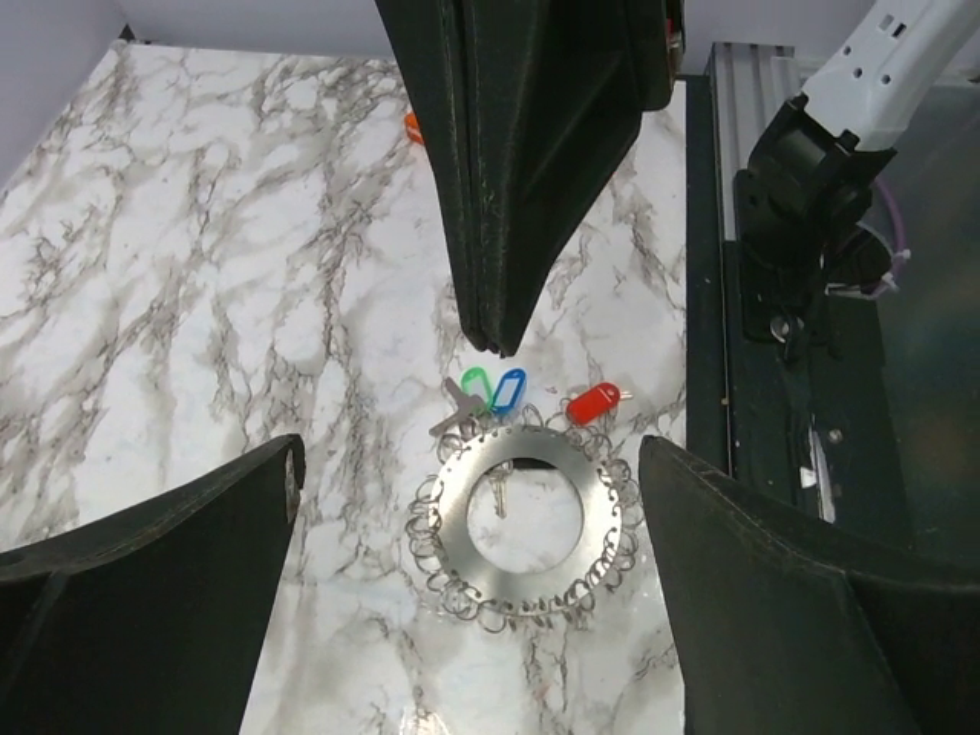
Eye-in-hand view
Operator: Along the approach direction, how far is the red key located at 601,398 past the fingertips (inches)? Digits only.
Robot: 8.4
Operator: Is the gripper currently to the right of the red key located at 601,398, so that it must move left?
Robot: Nope.
